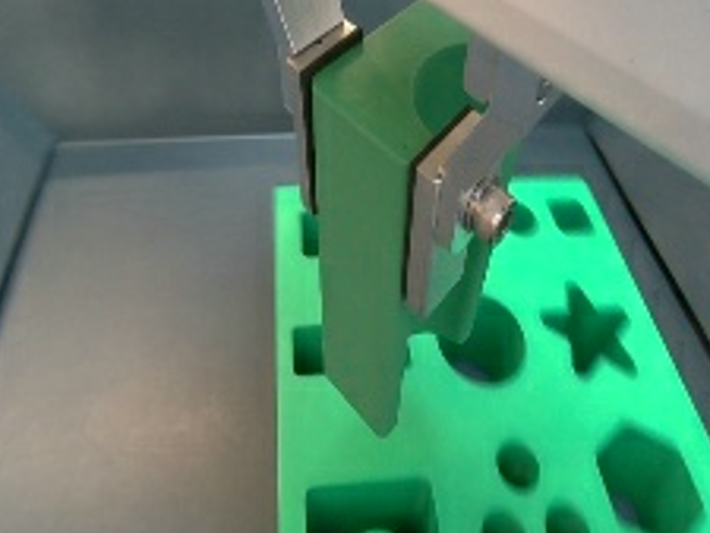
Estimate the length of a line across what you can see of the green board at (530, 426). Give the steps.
Real span ≈ 22.6 cm
Edges: (280, 437), (699, 420)
Span in the image = √((699 - 280)² + (437 - 420)²) = 419 px
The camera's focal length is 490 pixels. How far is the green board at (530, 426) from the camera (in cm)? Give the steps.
Distance = focal length · real span / span in the image = 490 · 22.6 / 419 = 26.4 cm
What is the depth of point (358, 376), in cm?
17.4
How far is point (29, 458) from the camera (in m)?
0.289
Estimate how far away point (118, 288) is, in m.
0.357
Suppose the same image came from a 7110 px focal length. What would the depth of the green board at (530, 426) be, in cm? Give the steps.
Distance = focal length · real span / span in the image = 7110 · 22.6 / 419 = 383.5 cm
